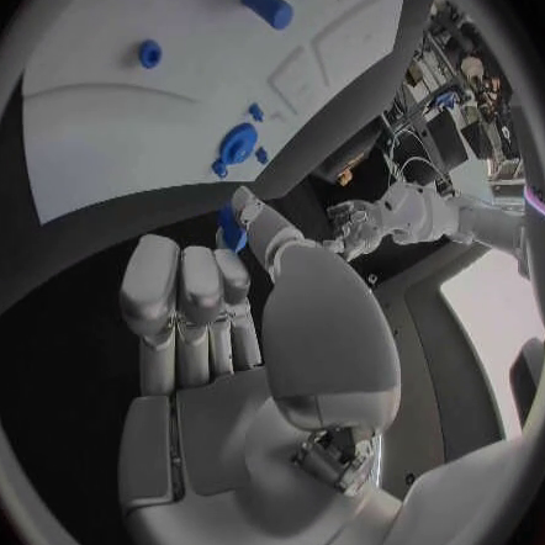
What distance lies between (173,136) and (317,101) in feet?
0.784

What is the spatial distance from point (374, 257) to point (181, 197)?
3.056m

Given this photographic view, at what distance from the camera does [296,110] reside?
215mm

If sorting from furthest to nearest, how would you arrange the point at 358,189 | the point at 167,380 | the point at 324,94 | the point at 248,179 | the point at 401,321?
1. the point at 358,189
2. the point at 401,321
3. the point at 248,179
4. the point at 324,94
5. the point at 167,380

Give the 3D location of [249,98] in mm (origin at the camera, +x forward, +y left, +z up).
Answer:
(149, 23, 160)

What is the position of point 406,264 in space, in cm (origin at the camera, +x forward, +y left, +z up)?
(230.9, -227.3, 10.7)

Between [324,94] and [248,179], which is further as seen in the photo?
[248,179]

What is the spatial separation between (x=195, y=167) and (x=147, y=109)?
0.111 meters

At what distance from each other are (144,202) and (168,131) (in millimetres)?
102

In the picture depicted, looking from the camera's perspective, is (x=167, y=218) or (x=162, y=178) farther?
(x=167, y=218)

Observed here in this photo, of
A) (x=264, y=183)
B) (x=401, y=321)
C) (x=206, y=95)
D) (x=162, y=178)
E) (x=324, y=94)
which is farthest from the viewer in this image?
(x=401, y=321)

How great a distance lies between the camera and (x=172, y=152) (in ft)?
0.471

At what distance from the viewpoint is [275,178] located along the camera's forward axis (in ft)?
1.595

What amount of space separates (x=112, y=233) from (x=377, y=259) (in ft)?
10.532

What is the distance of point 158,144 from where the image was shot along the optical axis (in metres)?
0.122

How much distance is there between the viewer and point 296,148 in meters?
0.381

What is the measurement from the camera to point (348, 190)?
95.34 inches

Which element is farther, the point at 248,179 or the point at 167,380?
the point at 248,179

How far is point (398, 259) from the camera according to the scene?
236.7 centimetres

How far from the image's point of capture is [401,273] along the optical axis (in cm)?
241.5

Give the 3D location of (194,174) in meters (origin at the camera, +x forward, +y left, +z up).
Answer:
(0.206, 0.111, 0.114)

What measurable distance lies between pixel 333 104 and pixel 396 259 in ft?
9.562

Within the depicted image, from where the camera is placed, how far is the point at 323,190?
2446mm
